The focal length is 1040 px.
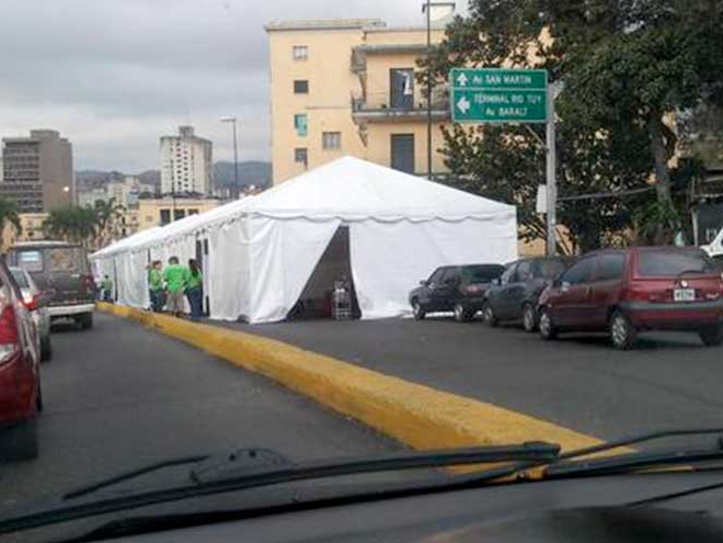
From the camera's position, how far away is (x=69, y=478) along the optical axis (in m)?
6.91

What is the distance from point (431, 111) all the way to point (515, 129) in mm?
13444

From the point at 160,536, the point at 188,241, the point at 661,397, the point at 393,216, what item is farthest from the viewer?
the point at 188,241

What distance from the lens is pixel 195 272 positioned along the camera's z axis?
25276 mm

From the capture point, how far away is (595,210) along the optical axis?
3433 cm

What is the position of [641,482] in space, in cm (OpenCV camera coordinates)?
(97, 73, 362)

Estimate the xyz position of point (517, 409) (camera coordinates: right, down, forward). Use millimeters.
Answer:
(1315, 1163, 8801)

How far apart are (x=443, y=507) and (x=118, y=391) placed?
343 inches

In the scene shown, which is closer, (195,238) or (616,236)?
(195,238)

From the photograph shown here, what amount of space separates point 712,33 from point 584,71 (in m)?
3.15

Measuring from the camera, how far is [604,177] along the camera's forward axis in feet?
111

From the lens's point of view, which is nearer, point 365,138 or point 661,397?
point 661,397

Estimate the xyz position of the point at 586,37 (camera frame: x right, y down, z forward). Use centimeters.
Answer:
(590, -612, 2738)

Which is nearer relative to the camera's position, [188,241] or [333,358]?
[333,358]

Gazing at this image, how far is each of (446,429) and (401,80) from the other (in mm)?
48722

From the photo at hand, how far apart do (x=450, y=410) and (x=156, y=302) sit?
964 inches

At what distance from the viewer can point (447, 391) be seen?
10143 millimetres

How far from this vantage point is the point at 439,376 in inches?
455

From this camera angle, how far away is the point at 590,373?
1152 cm

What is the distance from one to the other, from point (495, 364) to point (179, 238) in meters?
18.3

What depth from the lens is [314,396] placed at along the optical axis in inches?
392

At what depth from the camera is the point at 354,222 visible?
23.5 metres

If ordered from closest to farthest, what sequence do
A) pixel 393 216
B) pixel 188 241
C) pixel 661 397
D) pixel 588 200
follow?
pixel 661 397 → pixel 393 216 → pixel 188 241 → pixel 588 200
